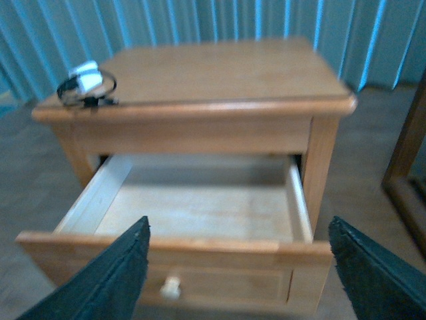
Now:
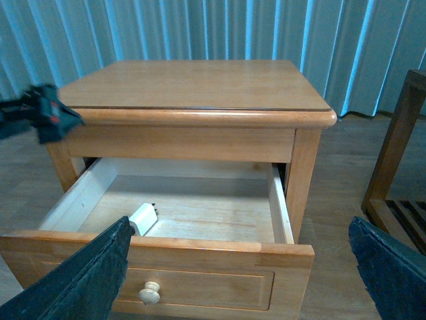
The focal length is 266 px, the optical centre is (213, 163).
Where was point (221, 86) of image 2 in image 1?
[232, 73]
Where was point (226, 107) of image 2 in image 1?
[238, 99]
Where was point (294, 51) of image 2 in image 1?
[308, 22]
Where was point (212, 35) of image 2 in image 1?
[220, 11]
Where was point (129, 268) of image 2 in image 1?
[150, 267]
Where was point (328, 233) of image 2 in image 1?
[346, 214]
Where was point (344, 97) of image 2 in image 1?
[362, 68]
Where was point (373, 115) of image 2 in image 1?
[393, 86]
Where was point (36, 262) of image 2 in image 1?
[62, 261]
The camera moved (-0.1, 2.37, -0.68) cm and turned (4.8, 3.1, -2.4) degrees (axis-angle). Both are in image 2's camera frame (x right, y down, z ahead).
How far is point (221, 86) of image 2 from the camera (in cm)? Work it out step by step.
Same point in image 1: (232, 73)
Lens distortion: small
With the camera's turn undone = (232, 73) rotated by (-4.8, -3.1, 2.4) degrees = (220, 98)
Parallax in y = 98 − 86 = 12 px
Pixels from centre = 98 − 163 = -65 px
Depth = (focal length × move down − pixels from centre × move ahead) ÷ parallax = (266 × 2.37 − (-65) × (-0.68)) ÷ 12 = (630.42 − 44.2) ÷ 12 = 586.22 ÷ 12 = 48.9 cm
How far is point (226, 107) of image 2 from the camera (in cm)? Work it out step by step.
Same point in image 1: (238, 99)
Lens distortion: small
With the camera's turn undone = (238, 99) rotated by (-4.8, -3.1, 2.4) degrees = (225, 123)
Parallax in y = 123 − 107 = 16 px
Pixels from centre = 123 − 163 = -40 px
Depth = (focal length × move down − pixels from centre × move ahead) ÷ parallax = (266 × 2.37 − (-40) × (-0.68)) ÷ 16 = (630.42 − 27.2) ÷ 16 = 603.22 ÷ 16 = 37.7 cm
